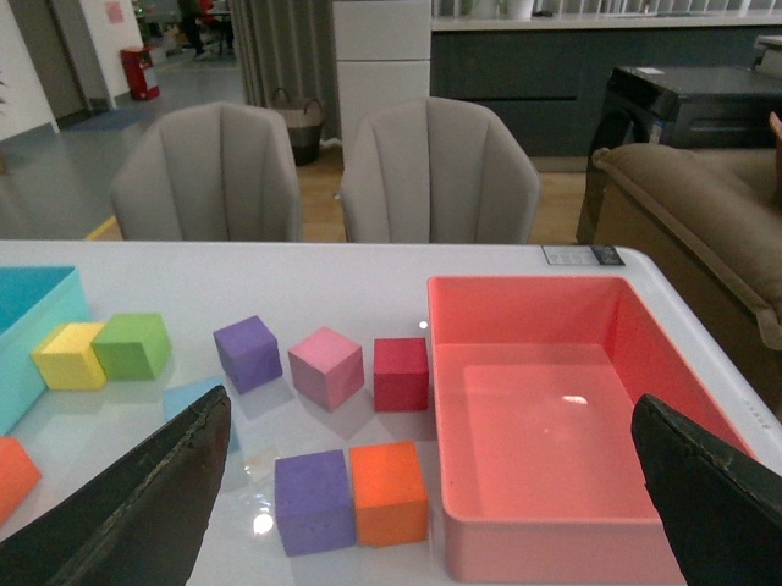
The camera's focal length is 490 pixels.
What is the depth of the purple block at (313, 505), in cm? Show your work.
Physical size ≈ 8.2 cm
Opposite edges: (305, 454), (321, 551)
Size in the image = √((321 - 305)² + (551 - 454)²) = 98 px
Distance from the camera = focal length × physical size / size in the image = 490 × 8.2 / 98 = 41.0 cm
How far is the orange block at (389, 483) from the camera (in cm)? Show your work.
Physical size ≈ 8.4 cm
Opposite edges: (386, 445), (394, 543)
Size in the image = √((394 - 386)² + (543 - 445)²) = 98 px
Distance from the camera = focal length × physical size / size in the image = 490 × 8.4 / 98 = 42.0 cm
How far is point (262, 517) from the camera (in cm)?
45.4
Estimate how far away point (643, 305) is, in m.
0.547
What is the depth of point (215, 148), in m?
1.130
